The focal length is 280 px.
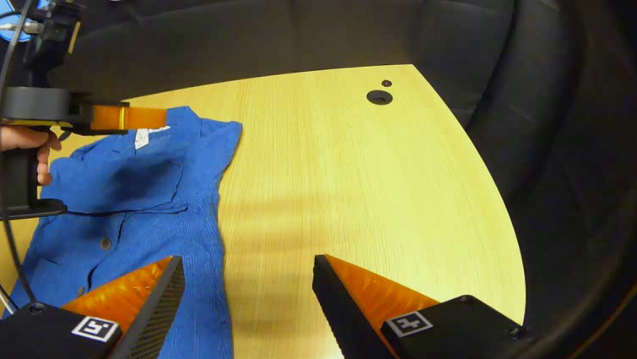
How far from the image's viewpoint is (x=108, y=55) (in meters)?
0.442

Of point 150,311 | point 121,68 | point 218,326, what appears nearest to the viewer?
point 150,311

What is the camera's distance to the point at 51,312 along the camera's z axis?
0.155 ft

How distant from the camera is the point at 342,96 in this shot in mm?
562

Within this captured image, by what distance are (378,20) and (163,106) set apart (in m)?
0.577

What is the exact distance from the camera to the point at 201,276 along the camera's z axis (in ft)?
0.955

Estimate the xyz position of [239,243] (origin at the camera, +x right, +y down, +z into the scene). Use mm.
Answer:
(-101, 99, 341)

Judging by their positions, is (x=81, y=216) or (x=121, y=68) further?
(x=121, y=68)

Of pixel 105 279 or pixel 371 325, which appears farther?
pixel 105 279

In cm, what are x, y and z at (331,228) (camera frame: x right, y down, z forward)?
(1.9, 7.3, 35.7)

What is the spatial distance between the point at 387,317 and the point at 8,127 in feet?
0.953

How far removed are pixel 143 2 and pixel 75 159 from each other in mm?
451

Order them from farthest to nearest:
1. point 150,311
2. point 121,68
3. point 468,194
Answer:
point 121,68 > point 468,194 > point 150,311

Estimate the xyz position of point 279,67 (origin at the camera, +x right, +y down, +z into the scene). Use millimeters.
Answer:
(-83, -307, 604)

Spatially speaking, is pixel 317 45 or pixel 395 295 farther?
pixel 317 45

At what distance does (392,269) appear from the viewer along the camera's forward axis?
1.043 feet

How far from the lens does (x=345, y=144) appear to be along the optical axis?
0.468 metres

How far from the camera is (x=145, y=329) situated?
6.9 centimetres

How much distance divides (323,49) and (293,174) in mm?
370

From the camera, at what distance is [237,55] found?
542 millimetres

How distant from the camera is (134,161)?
0.436 meters

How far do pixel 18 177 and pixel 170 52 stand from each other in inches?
20.00

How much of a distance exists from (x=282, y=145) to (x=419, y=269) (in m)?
0.319
